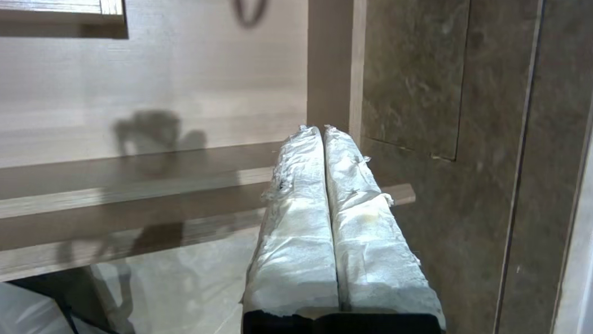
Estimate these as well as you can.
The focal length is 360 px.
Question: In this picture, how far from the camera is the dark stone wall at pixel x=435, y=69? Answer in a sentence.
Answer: The dark stone wall at pixel x=435, y=69 sits 472 mm from the camera.

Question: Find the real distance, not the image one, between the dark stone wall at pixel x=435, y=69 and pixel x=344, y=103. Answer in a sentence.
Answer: Between the dark stone wall at pixel x=435, y=69 and pixel x=344, y=103, the distance is 129 mm.

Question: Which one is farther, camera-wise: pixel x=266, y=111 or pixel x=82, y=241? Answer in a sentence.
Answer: Seen from the camera, of pixel x=266, y=111 and pixel x=82, y=241 the further one is pixel x=266, y=111.

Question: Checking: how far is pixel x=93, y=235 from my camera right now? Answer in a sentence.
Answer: Measured from the camera, pixel x=93, y=235 is 296 mm away.

